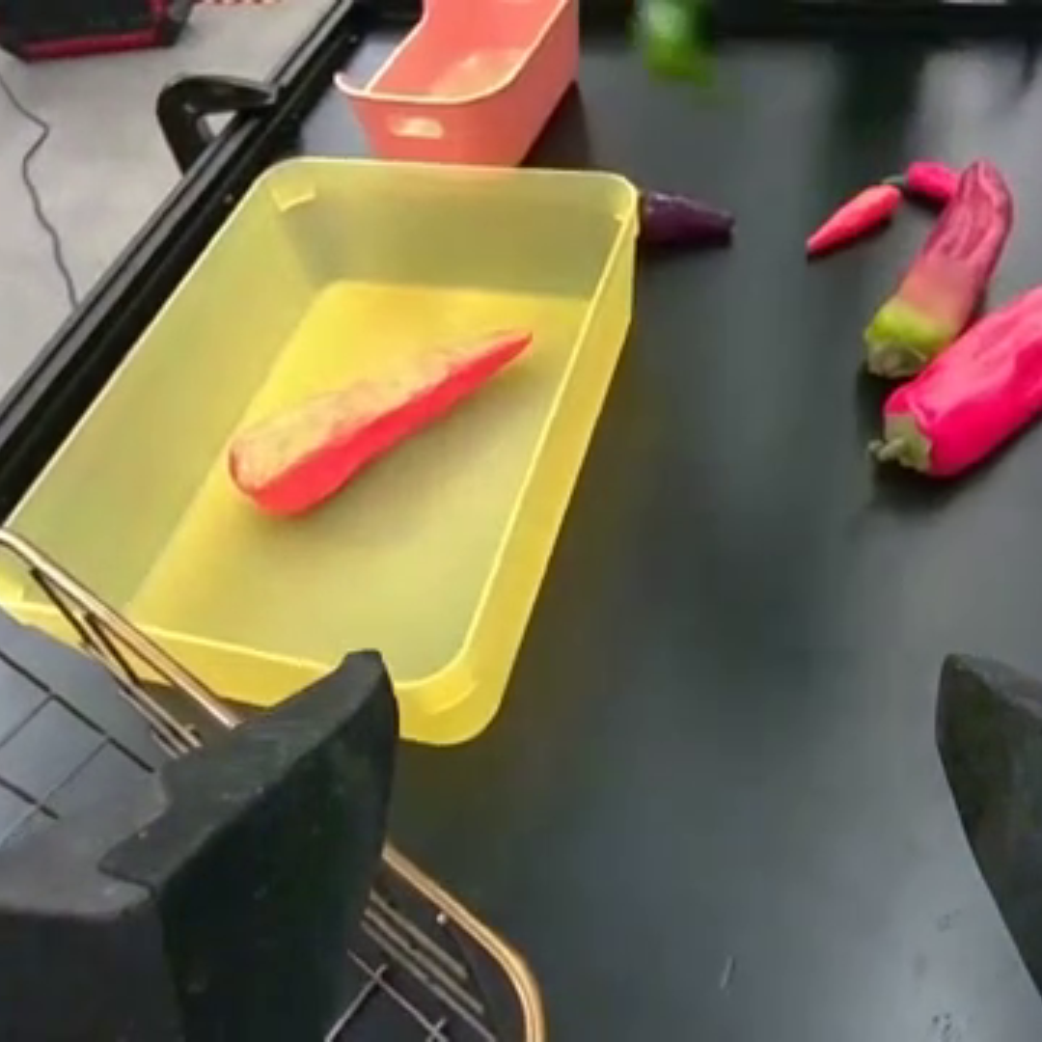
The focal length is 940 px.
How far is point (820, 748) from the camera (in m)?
0.321
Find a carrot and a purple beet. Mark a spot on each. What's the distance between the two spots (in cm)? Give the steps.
Carrot: at (305, 450), depth ≈ 38.8 cm
Purple beet: at (678, 221), depth ≈ 47.2 cm
Difference in the image plane ≈ 20.4 cm
Depth difference = 47.2 − 38.8 = 8.4 cm
Straight-line distance = √(difference in the image plane² + depth difference²) = √(20.4² + 8.4²) = 22.1 cm
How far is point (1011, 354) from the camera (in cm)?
37.1
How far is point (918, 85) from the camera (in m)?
0.534
